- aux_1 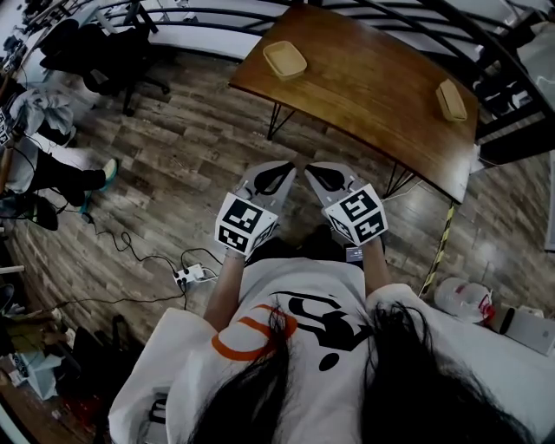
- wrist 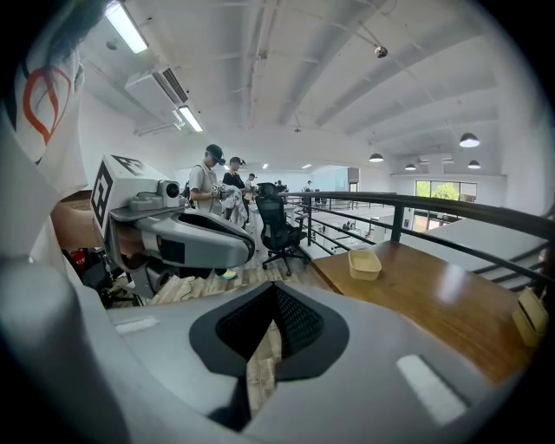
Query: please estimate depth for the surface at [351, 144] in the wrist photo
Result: 4.26 m
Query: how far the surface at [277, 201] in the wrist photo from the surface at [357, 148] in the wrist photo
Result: 5.12 m
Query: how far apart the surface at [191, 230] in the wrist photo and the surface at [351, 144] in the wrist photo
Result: 5.87 m
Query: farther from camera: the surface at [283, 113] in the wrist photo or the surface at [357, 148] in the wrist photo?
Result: the surface at [357, 148] in the wrist photo
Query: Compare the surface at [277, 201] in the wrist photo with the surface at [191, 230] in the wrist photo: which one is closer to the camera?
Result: the surface at [191, 230] in the wrist photo
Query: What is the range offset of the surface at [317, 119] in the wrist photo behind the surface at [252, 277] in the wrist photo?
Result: 1.87 m
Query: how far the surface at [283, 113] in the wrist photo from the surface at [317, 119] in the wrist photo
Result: 1.11 m
